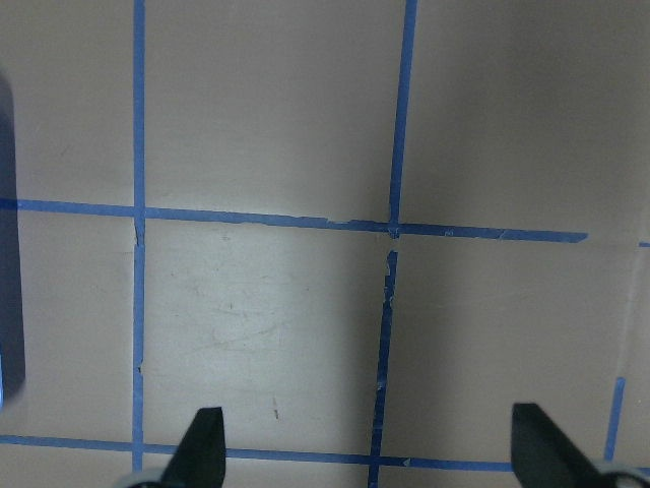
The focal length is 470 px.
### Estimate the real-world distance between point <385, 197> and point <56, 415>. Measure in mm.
Around 393 millimetres, point to point.

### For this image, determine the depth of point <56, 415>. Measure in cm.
Roughly 47.2 centimetres.

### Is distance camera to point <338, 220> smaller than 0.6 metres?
Yes

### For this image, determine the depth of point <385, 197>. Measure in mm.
I'd say 444 millimetres.

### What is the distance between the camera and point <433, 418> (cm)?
47.7 centimetres from the camera.

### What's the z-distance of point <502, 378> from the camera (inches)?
18.6 inches.

